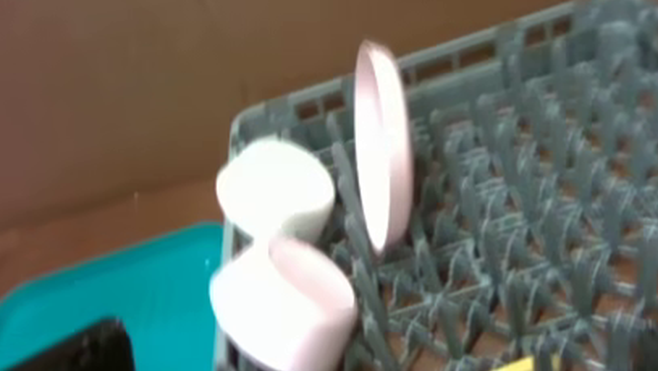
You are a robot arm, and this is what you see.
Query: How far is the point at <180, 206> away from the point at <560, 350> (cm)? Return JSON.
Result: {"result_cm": 50.2}
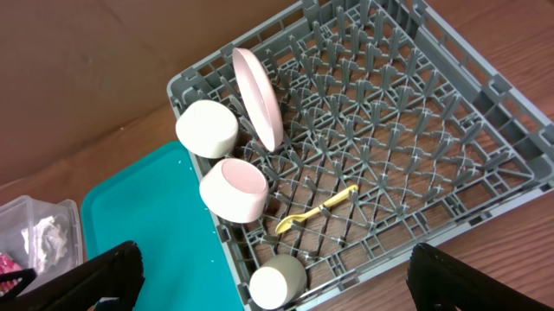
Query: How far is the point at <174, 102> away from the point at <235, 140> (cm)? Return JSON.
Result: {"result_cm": 15.0}
